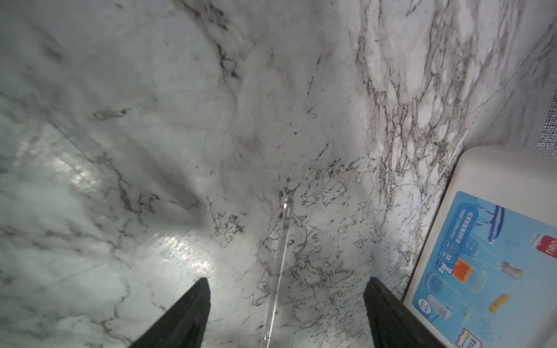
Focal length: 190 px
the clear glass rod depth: 13.8 centimeters
